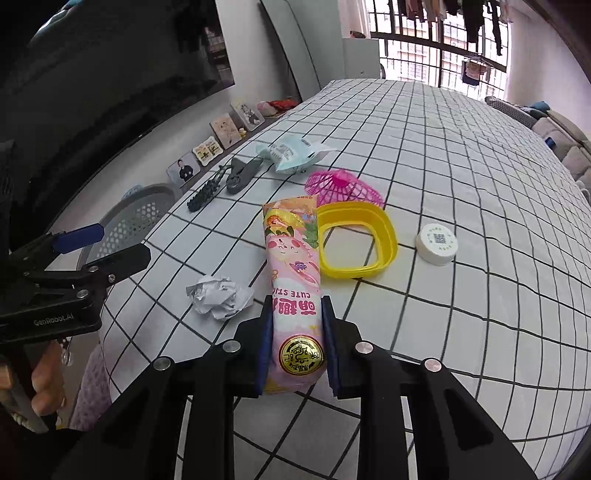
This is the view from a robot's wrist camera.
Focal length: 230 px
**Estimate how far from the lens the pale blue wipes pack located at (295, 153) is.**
About 239 mm.

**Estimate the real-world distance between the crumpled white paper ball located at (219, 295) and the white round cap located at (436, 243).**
About 174 mm.

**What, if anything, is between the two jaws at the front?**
The lower end of a long, pink printed package is between the jaws.

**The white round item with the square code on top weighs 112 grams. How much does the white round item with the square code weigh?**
It weighs 112 grams.

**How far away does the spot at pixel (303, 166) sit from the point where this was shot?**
About 241 mm.

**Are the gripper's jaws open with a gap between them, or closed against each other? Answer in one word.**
Open

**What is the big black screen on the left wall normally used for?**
It is normally used for watching shows and videos.

